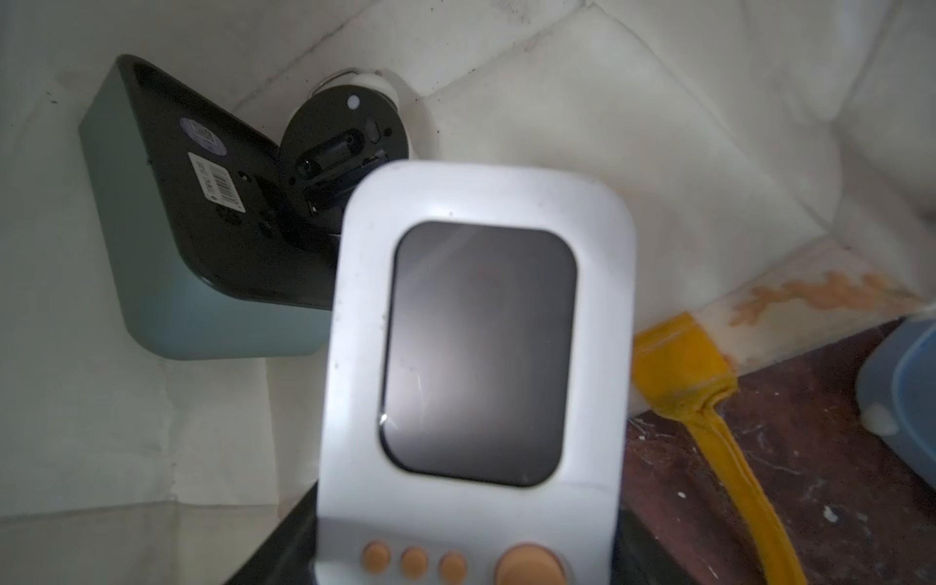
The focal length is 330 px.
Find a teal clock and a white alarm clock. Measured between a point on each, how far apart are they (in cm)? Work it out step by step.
Teal clock: pixel (152, 284), depth ~ 13.3 cm
White alarm clock: pixel (481, 353), depth ~ 7.2 cm
Difference across the image ~ 13.0 cm
Depth difference = 13.3 - 7.2 = 6.1 cm
Distance = sqrt(difference across the image**2 + depth difference**2) = sqrt(13.0**2 + 6.1**2) = 14.4 cm
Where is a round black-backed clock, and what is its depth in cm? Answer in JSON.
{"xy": [344, 146], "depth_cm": 18.6}
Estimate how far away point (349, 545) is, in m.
0.070
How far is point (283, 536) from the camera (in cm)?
6.8
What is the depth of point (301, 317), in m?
0.164
